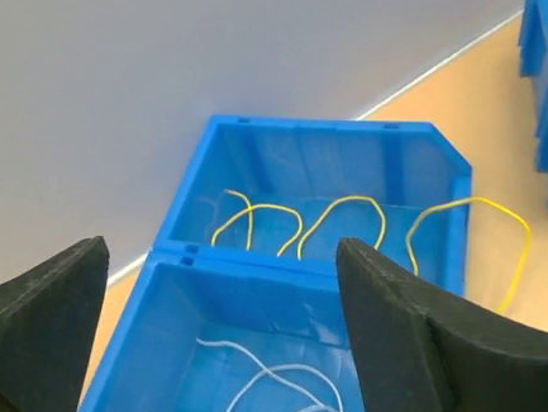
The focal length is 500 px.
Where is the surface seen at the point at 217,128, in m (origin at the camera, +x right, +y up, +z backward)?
(-0.054, 0.073, -0.464)

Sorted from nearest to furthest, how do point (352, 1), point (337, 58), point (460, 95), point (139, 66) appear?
point (139, 66), point (352, 1), point (337, 58), point (460, 95)

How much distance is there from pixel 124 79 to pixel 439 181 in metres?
0.29

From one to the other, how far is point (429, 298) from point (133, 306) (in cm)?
31.1

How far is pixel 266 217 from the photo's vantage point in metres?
0.53

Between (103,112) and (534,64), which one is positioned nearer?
(103,112)

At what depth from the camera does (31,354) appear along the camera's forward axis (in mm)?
95

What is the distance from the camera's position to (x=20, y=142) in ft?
1.27

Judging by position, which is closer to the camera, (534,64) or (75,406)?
(75,406)

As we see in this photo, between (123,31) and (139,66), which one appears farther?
(139,66)

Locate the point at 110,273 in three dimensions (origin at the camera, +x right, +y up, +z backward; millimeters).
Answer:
(-178, -73, -531)

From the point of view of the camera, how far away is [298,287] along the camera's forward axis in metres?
0.36

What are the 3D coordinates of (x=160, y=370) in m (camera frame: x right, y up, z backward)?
(-0.094, -0.135, -0.404)

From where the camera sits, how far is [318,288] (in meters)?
0.35

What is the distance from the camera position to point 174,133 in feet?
1.53

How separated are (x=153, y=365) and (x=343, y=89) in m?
0.35

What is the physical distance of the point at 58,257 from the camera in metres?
0.12

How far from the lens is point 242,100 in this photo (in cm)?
48.7

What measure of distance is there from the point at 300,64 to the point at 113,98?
0.19 meters

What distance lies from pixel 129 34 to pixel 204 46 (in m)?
0.07

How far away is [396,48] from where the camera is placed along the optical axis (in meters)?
0.56

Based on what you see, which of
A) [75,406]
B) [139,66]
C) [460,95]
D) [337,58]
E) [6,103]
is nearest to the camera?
[75,406]
